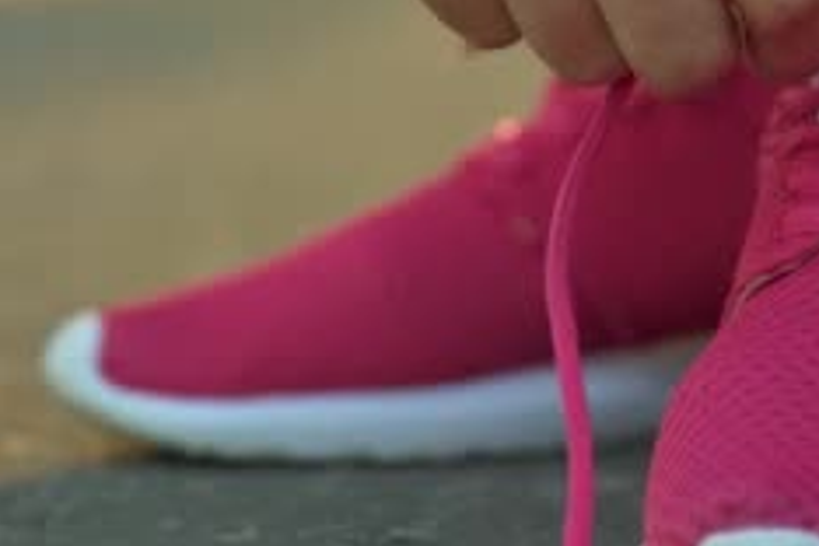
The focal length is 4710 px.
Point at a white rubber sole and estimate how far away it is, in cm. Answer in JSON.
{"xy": [372, 407], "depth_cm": 96.4}
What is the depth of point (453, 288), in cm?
97.8
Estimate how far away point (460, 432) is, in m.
0.96
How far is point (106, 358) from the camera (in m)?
0.98
